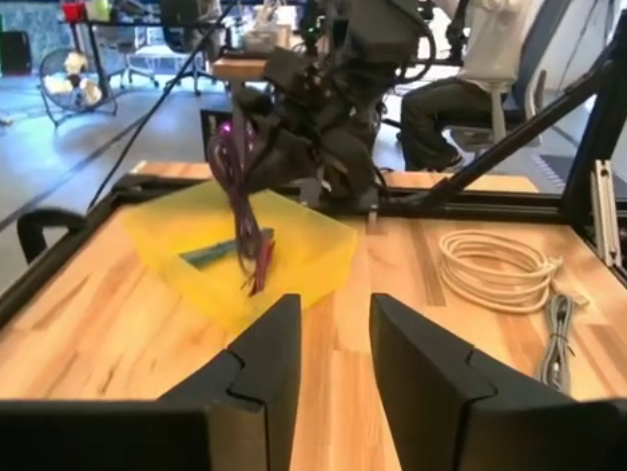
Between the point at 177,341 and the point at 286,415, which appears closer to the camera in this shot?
the point at 286,415

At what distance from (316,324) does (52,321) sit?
29.6cm

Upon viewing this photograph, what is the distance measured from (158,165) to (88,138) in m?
3.301

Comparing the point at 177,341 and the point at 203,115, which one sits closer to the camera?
the point at 177,341

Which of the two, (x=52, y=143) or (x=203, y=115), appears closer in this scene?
(x=203, y=115)

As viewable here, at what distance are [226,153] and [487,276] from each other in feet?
1.134

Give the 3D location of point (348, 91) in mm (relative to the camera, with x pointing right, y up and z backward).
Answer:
(33, 138, -420)

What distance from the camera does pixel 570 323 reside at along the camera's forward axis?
0.491 meters

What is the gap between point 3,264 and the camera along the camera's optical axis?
2067mm

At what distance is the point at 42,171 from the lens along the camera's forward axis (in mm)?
3020

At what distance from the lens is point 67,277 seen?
21.39 inches

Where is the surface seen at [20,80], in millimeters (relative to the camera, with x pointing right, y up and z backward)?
(-3260, 1719, -4684)

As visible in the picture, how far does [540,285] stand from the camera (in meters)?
0.528

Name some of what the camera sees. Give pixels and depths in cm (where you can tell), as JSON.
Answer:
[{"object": "cable", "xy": [242, 197]}, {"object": "yellow bin", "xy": [309, 244], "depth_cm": 58.6}]

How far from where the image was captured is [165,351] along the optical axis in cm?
44.2

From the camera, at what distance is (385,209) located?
2.302ft

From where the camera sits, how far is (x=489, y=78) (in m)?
2.078

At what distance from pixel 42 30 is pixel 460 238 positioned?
521.8 cm
